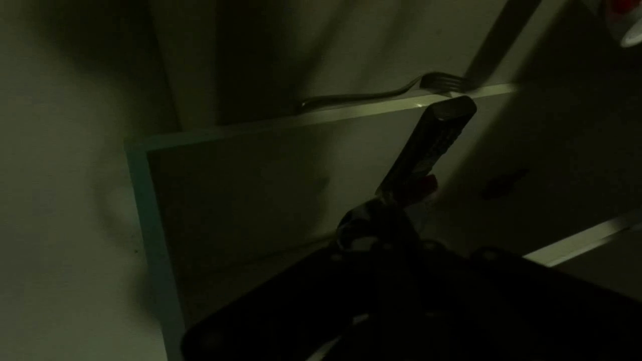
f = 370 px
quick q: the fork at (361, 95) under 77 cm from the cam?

yes

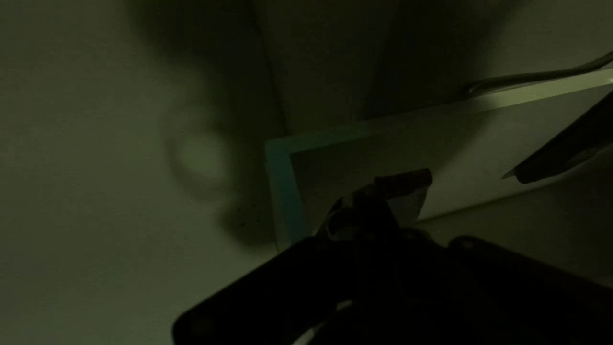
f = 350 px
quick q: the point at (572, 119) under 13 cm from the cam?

no

